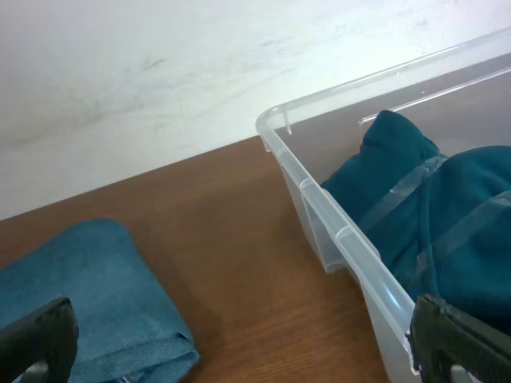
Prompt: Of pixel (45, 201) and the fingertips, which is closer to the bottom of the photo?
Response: The fingertips.

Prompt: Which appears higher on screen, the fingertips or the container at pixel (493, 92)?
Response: The container at pixel (493, 92).

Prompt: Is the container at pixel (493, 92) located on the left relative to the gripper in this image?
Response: No.

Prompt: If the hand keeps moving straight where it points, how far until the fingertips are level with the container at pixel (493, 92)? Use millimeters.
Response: Approx. 278 millimeters.

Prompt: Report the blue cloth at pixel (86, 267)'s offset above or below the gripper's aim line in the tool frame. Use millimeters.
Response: 139 millimeters down.

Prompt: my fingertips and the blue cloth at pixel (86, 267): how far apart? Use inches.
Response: Approx. 11.2 inches.

